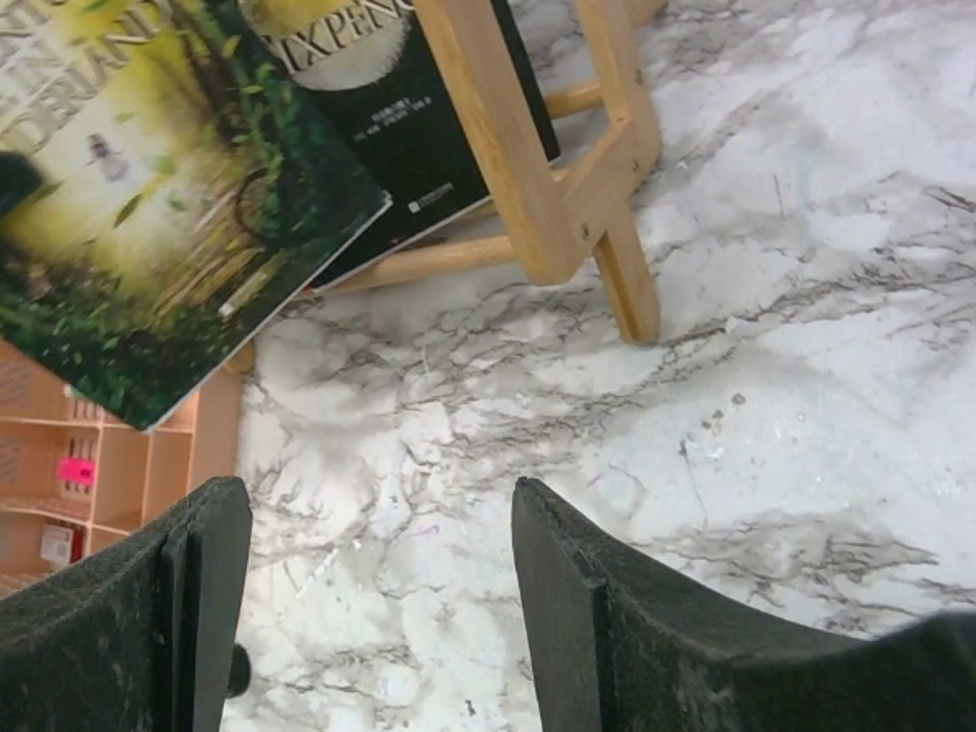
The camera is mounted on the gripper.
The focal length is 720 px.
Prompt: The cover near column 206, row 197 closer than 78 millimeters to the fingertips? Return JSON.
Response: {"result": false}

